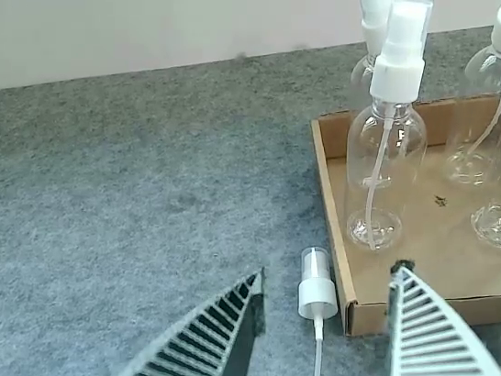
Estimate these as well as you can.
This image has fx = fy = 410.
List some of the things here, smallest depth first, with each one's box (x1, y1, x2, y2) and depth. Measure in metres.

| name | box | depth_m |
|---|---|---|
| white spray pump | [365, 1, 432, 250] | 0.185 |
| clear plastic spray bottle | [344, 0, 432, 251] | 0.214 |

